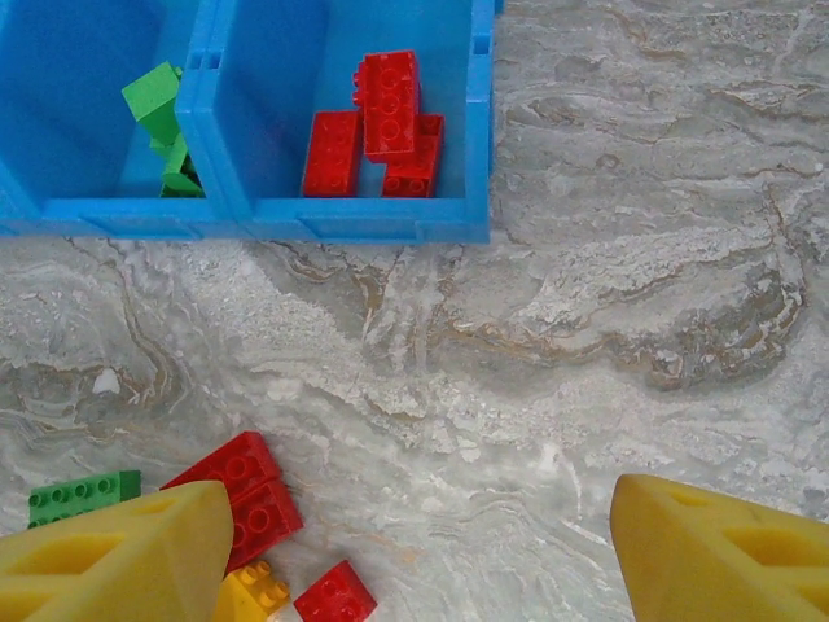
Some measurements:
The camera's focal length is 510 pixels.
up or down, tool frame, gripper line to the blue bin at (266, 64), how far
up by 7.8 centimetres
What's the camera's distance to the blue bin at (266, 64)?
31.0 centimetres
Tell me whether the blue bin at (266, 64) sits left of the fingers. Answer yes or no.
yes
